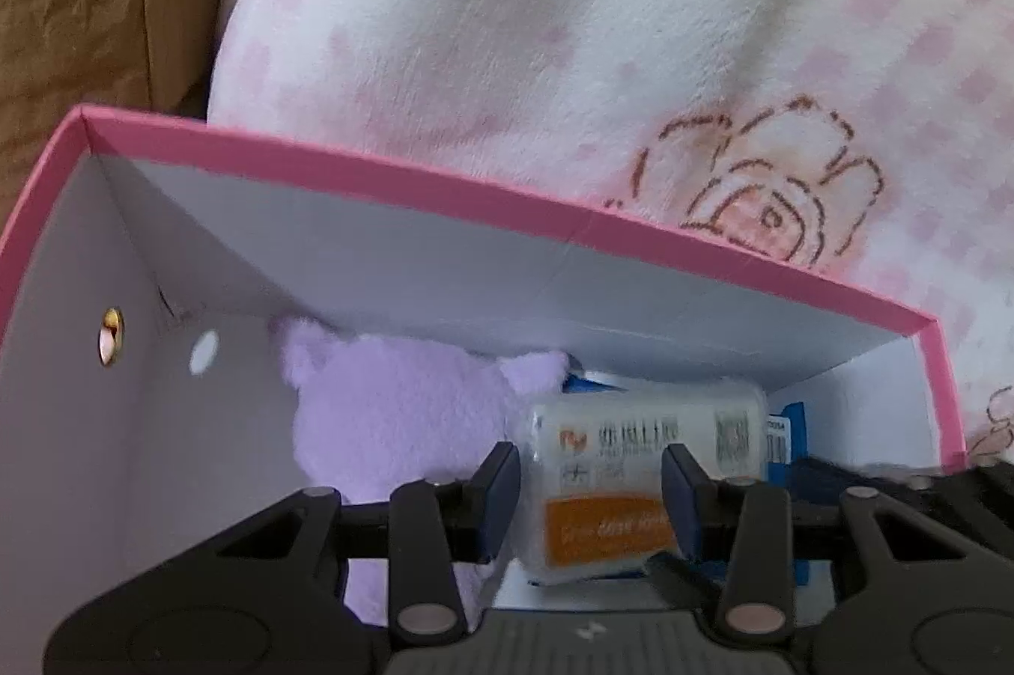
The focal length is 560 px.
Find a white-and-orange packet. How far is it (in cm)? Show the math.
Pixel: (617, 480)
Opposite edges: (629, 388), (648, 558)
Size in pixels = √((648 - 629)² + (558 - 388)²) = 171 px
True size ≈ 5.3 cm
Distance = focal length · true size / size in pixels = 560 · 5.3 / 171 = 17.4 cm
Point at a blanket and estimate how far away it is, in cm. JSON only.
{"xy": [730, 50], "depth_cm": 13.5}
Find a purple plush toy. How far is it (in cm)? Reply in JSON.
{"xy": [401, 409], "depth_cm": 16.6}
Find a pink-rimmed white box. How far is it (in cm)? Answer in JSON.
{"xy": [508, 205], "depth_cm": 12.5}
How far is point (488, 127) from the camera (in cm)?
14.6
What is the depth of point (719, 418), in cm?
17.7
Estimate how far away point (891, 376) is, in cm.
20.2
